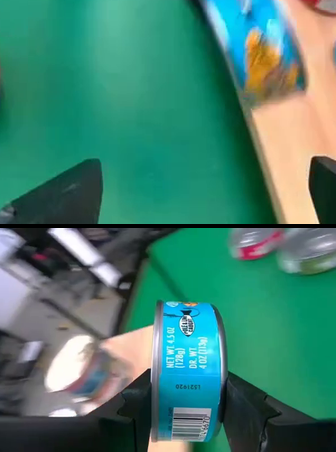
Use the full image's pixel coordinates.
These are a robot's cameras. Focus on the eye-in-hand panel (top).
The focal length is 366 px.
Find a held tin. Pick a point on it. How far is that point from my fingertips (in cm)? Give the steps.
Where the fingertips would meet: at (207, 174), depth ≈ 10.9 cm
Held tin: at (252, 28), depth ≈ 17.1 cm
Forward = object depth - fingertip depth = 17.1 - 10.9 = 6.2 cm
Right of the fingertips ≈ 2.7 cm
Down from the fingertips ≈ -5.8 cm
Distance = √(forward² + right² + down²) = √(6.2² + 2.7² + (-5.8)²) = 8.9 cm
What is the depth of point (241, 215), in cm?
32.6
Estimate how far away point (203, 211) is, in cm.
31.9
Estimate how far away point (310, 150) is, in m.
0.320
